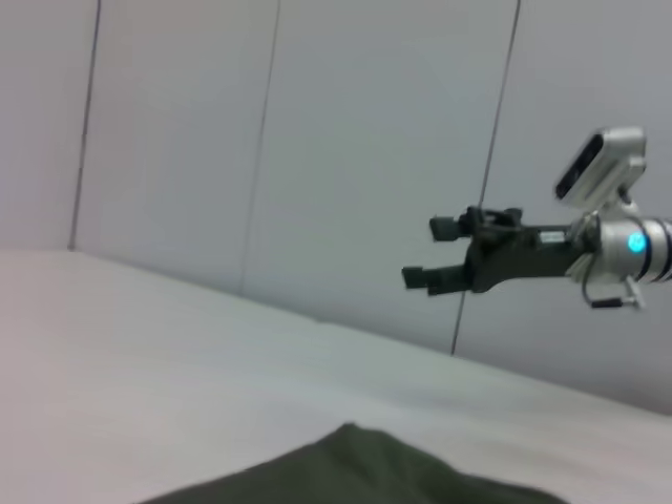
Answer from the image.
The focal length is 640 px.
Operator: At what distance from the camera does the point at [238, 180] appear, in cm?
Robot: around 110.9 cm
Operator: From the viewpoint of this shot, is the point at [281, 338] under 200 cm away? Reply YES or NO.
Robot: YES
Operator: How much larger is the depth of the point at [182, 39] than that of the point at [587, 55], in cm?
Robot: around 29.5 cm
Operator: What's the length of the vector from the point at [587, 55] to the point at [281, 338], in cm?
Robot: around 55.0 cm
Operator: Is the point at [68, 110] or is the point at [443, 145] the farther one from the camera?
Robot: the point at [68, 110]
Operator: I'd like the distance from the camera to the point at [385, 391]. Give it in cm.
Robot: around 68.7 cm
